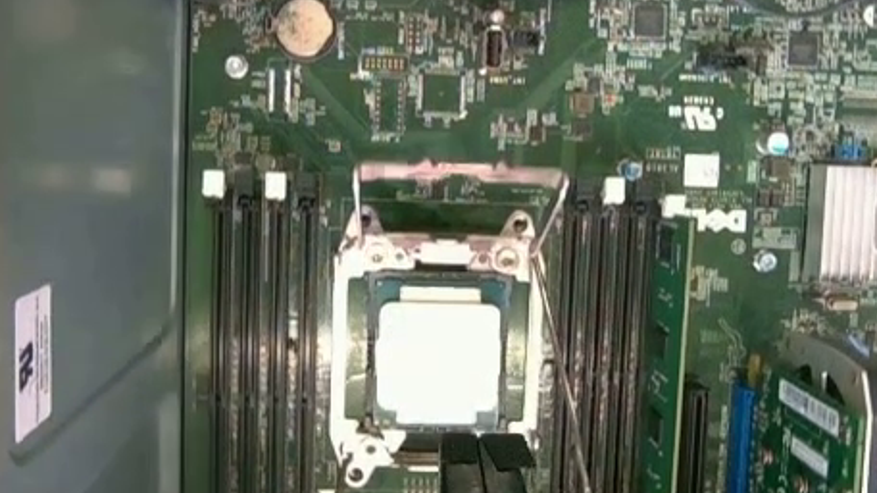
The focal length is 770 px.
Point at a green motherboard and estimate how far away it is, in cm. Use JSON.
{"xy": [458, 68], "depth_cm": 27.3}
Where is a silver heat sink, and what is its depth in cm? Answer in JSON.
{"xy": [876, 220], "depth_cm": 27.6}
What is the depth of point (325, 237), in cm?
27.4
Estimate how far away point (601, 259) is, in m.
0.277
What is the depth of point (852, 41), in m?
0.280
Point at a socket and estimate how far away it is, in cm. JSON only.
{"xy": [439, 357], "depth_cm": 27.2}
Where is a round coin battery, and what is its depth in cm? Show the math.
Position in the image: (300, 24)
Edge pixels: (277, 40), (331, 13)
Size in the image = √((331 − 277)² + (40 − 13)²) = 60 px
Physical size ≈ 2.1 cm
Depth = focal length × physical size ÷ size in the image = 770 × 2.1 ÷ 60 = 26.9 cm
